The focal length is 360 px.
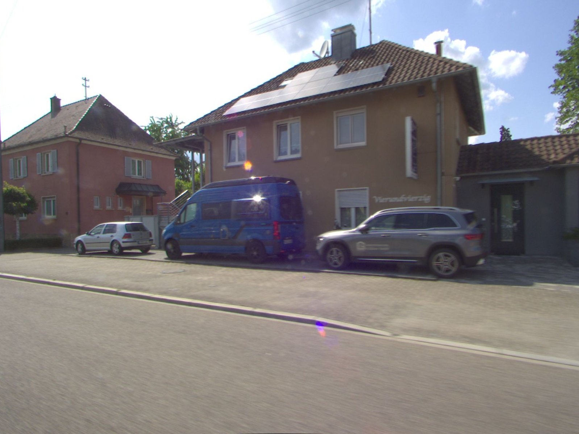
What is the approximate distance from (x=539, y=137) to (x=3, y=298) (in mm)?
16669

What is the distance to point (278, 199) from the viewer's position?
11.5 metres

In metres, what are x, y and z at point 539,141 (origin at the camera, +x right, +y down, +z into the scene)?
(8.89, -2.57, 12.99)

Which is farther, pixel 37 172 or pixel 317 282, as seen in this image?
pixel 37 172

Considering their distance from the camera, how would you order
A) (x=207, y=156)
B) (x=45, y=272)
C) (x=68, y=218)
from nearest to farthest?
(x=45, y=272)
(x=207, y=156)
(x=68, y=218)

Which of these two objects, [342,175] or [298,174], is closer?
[342,175]

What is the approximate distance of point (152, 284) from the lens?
8.59 meters

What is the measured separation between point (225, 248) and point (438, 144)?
7.77m

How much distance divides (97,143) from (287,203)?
17.2m

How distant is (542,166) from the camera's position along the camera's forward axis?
11516 millimetres

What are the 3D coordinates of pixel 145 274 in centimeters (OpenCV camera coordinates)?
(-417, 159, 1010)

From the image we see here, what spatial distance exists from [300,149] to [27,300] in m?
10.0

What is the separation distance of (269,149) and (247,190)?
11.5 feet

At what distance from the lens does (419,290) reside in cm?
760

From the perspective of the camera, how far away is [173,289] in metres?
7.88

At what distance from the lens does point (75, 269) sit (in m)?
11.3

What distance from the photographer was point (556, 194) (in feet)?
37.3

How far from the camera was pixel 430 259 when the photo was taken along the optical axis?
29.7 ft

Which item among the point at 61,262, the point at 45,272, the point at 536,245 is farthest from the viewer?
the point at 61,262

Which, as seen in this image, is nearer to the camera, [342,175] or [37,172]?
[342,175]

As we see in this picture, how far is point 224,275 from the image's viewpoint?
32.2 ft

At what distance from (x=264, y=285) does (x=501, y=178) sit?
29.3ft

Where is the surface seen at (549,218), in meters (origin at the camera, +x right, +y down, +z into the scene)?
(8.18, 0.06, 11.47)
